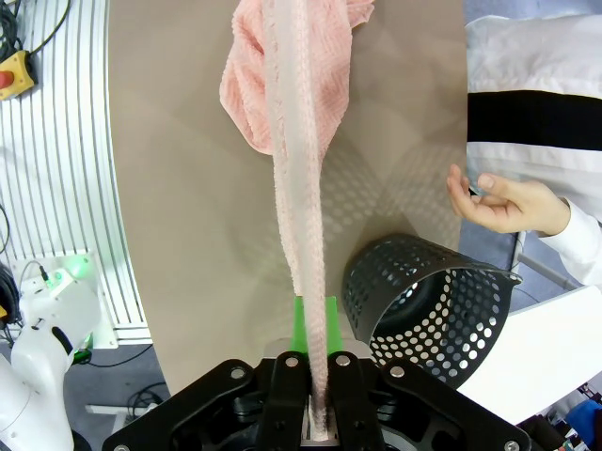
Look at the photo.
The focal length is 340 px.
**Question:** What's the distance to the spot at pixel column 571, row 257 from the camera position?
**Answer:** 37.1 cm.

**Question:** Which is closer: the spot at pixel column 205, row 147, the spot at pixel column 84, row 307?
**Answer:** The spot at pixel column 205, row 147.

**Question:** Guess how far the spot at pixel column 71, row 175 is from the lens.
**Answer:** 56.8 cm.

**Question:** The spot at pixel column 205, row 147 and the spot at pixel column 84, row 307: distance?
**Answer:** 43.3 cm.

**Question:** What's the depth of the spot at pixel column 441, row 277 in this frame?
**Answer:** 60.4 cm.

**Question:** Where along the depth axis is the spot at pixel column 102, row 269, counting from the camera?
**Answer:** 63.9 cm.

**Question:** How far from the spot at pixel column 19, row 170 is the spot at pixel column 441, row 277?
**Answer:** 89.4 cm.

